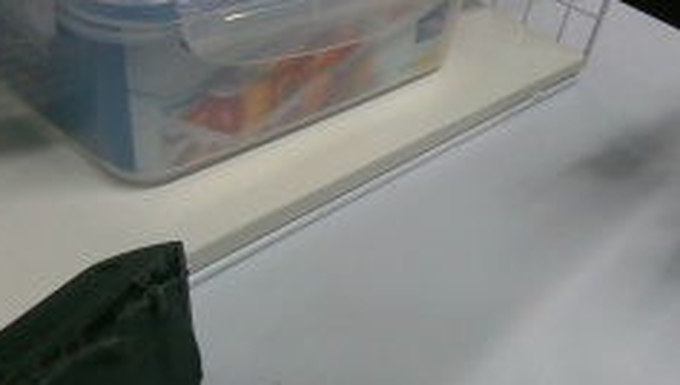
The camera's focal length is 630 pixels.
depth from camera for the container located at (210, 21)
(in m) Reply in plain English.

From the lens, the container located at (210, 21) is about 0.200 m away.

